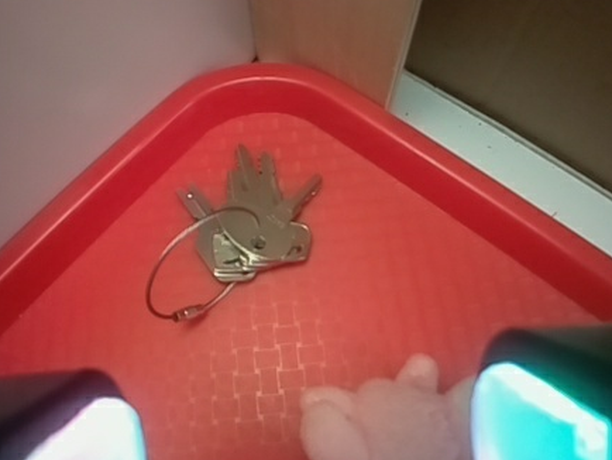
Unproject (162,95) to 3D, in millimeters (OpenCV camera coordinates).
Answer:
(-63, -59, 204)

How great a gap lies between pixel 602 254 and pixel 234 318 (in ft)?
0.483

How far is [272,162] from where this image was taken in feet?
0.685

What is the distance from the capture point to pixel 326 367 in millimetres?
175

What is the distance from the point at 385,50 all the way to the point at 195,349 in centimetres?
13.7

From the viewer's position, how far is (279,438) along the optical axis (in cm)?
16.6

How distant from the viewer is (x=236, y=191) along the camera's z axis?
20.1cm

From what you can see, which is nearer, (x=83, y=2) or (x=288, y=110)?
(x=83, y=2)

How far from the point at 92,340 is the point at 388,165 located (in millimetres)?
143

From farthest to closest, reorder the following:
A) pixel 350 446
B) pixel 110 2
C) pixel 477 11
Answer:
pixel 477 11 → pixel 110 2 → pixel 350 446

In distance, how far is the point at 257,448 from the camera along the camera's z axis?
0.540 ft

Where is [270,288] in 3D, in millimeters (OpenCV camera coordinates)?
(-15, 24, 188)

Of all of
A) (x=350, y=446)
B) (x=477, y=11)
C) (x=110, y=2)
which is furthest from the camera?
(x=477, y=11)

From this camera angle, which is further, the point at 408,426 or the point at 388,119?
the point at 388,119

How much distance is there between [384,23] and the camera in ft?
0.556

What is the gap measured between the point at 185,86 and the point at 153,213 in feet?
0.194

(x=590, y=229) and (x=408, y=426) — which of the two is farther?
(x=590, y=229)

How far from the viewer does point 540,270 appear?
187 millimetres

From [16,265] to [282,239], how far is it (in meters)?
0.105

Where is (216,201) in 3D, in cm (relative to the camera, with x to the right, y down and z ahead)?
(-3.9, -1.3, 20.4)

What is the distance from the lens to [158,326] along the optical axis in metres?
0.182

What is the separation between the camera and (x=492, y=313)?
7.21 inches

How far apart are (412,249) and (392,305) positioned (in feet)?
0.086
